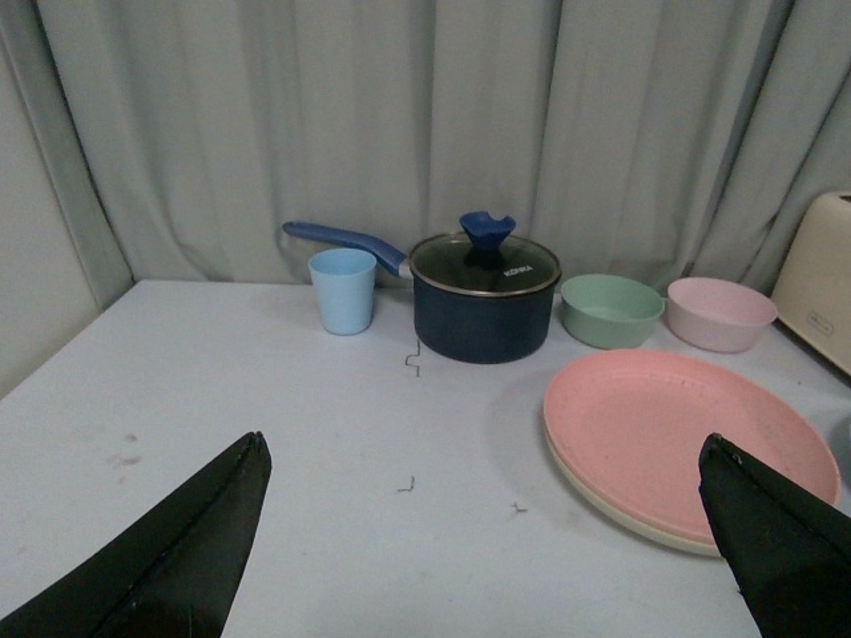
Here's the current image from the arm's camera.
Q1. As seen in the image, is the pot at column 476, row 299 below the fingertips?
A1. No.

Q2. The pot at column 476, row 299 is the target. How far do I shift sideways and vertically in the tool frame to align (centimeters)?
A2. It's 4.3 cm to the right and 17.3 cm down in the gripper's frame.

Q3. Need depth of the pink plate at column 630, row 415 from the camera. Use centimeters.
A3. Approximately 49.1 cm.

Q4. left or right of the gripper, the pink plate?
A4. Right for the pink plate.

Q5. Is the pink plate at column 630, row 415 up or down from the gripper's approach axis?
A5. Go down.

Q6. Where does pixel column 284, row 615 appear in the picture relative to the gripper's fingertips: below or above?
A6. In the picture, pixel column 284, row 615 is below the gripper's fingertips.

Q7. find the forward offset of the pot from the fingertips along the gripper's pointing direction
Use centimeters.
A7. Approx. 39.7 cm.

